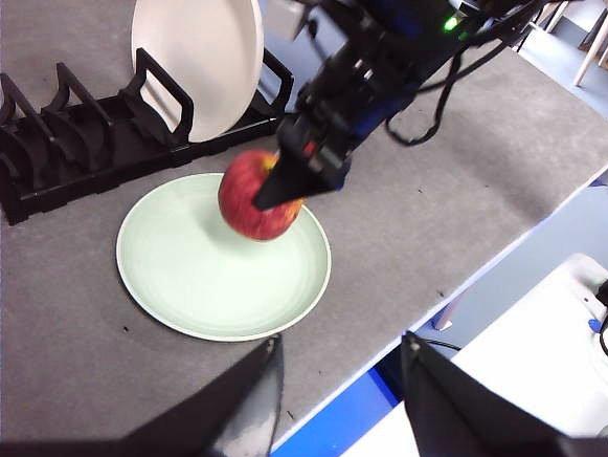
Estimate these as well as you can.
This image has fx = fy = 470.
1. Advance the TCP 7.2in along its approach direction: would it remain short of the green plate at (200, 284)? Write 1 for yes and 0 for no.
1
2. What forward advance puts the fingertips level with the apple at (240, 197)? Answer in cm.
29.2cm
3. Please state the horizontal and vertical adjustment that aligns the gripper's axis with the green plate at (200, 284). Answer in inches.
5.3in left, 4.5in down
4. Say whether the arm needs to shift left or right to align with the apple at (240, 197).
left
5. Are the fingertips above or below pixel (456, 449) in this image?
above
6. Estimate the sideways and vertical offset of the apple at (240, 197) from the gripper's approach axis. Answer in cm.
9.0cm left, 2.9cm down
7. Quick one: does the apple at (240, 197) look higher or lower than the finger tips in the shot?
higher
